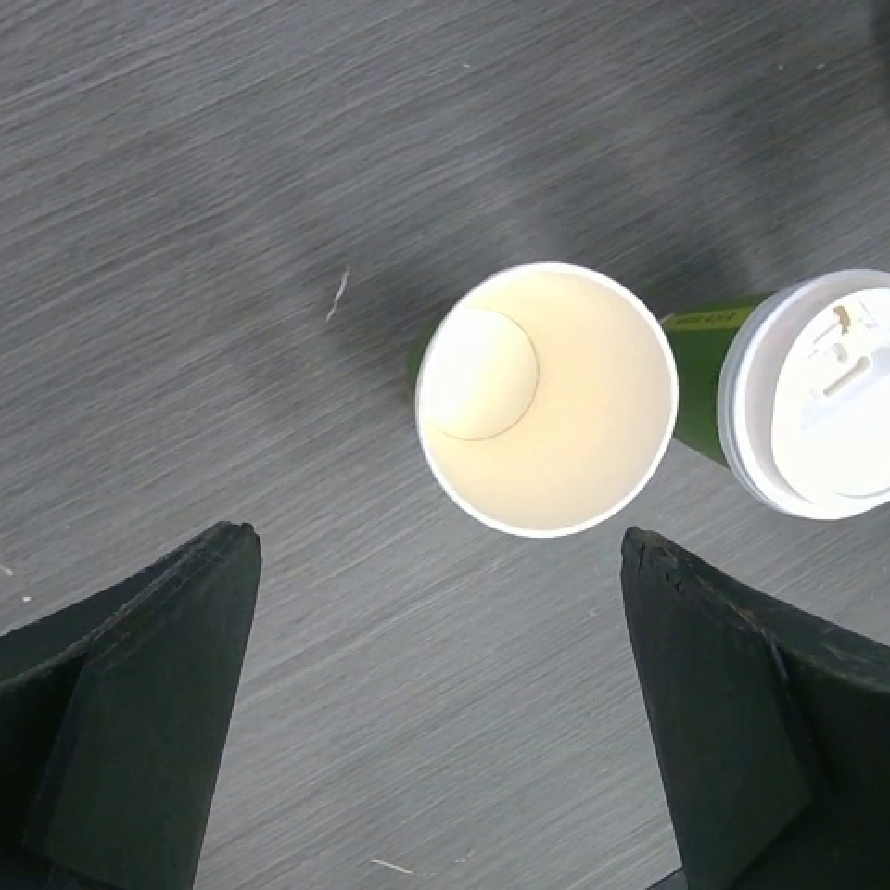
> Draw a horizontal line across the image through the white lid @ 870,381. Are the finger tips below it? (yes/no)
Yes.
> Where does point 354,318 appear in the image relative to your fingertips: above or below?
Above.
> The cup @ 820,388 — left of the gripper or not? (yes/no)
No.
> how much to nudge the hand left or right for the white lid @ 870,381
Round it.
Right 15 cm.
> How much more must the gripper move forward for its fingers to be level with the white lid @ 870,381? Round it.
9 cm.
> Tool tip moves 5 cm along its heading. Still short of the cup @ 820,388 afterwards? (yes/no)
Yes.
